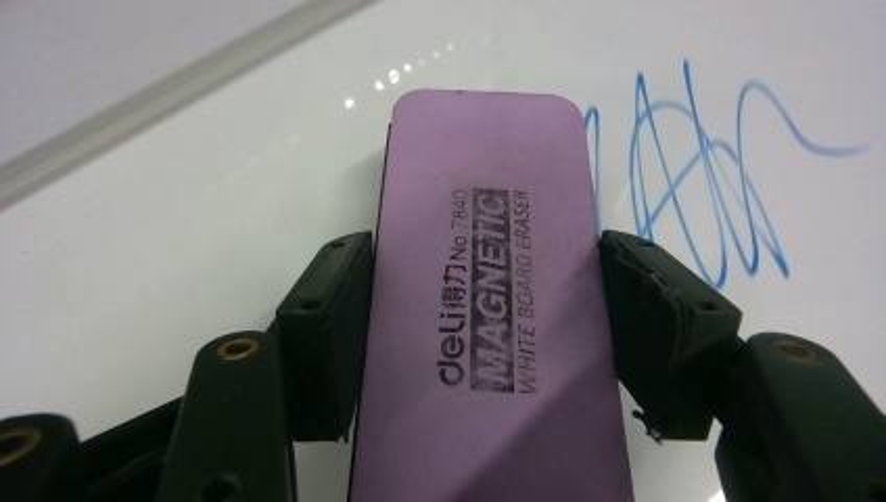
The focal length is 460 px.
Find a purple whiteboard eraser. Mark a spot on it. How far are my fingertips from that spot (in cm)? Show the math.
Where the fingertips would meet: pixel (481, 281), depth ≈ 11.4 cm
Purple whiteboard eraser: pixel (490, 423), depth ≈ 7.7 cm
Ahead = object depth − fingertip depth = 7.7 − 11.4 = -3.7 cm
Right of the fingertips ≈ -0.2 cm
Down from the fingertips ≈ 2.2 cm
Straight-line distance = √(ahead² + right² + down²) = √((-3.7)² + (-0.2)² + 2.2²) = 4.3 cm
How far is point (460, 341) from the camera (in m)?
0.082
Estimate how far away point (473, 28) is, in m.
0.176
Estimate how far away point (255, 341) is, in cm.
6.7
